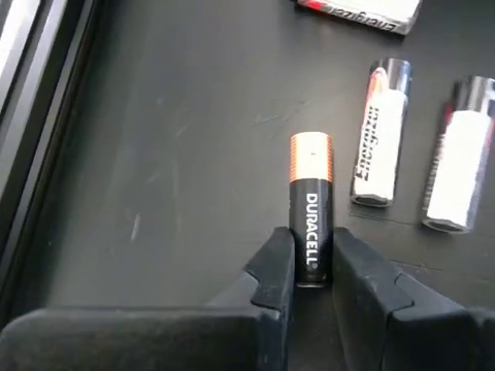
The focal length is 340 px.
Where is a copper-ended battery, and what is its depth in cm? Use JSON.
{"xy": [311, 148], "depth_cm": 9.7}
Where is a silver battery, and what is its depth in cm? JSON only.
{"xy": [454, 190], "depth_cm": 9.3}
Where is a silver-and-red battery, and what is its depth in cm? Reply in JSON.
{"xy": [396, 22], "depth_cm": 11.0}
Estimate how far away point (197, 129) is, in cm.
12.0
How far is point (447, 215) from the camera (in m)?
0.09
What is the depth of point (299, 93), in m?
0.12
